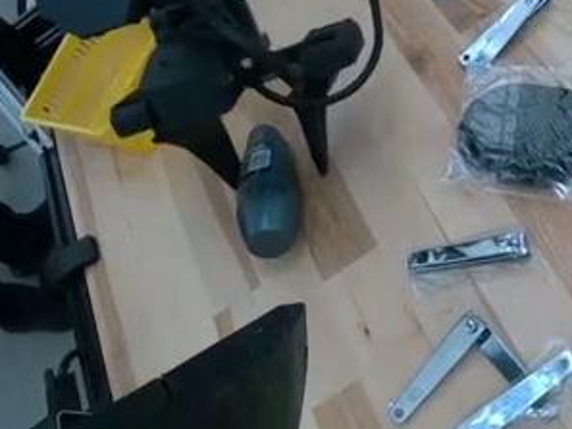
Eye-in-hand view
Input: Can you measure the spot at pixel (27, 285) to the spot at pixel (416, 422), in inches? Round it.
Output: 61 inches
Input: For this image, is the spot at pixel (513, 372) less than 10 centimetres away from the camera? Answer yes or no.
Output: no
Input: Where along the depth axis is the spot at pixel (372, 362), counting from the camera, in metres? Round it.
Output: 0.39 metres
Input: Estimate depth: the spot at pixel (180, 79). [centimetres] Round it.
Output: 38 centimetres
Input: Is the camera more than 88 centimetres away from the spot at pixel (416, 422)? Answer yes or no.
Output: no
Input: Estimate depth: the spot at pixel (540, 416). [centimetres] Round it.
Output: 33 centimetres
